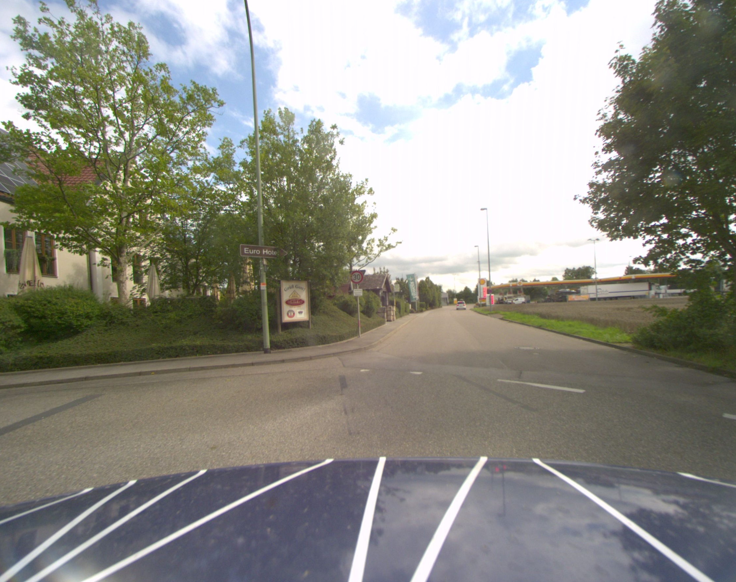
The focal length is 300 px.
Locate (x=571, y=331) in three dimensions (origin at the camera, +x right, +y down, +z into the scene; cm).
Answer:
(956, 192, 1343)

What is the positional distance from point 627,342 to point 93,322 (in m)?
16.9

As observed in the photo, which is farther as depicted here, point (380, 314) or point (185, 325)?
point (380, 314)

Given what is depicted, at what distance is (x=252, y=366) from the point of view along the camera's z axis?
808cm

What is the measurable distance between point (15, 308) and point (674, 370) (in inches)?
648

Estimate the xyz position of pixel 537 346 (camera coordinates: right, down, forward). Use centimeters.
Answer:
(650, 214, 1097)

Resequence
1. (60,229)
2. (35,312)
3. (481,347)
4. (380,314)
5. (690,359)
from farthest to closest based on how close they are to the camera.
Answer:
(380,314) → (60,229) → (481,347) → (35,312) → (690,359)

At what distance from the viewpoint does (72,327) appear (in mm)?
8310

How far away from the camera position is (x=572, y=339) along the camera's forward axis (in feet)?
40.5

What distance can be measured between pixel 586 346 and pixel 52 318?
16426 mm

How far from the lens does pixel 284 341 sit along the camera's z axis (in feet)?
31.6

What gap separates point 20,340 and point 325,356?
771 centimetres

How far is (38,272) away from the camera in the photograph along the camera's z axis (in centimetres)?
1185

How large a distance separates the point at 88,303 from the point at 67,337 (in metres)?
1.03

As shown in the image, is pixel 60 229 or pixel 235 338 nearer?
pixel 235 338

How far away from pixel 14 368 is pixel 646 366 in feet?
51.4

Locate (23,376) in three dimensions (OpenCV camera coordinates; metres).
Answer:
(-8.34, 2.10, 7.63)

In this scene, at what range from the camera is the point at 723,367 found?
6243mm

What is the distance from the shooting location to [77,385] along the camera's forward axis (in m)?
6.91

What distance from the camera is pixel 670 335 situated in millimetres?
7678

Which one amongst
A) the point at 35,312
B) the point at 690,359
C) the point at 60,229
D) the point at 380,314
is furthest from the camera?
the point at 380,314

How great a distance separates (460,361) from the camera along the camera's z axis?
8.76m

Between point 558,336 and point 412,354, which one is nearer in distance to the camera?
point 412,354
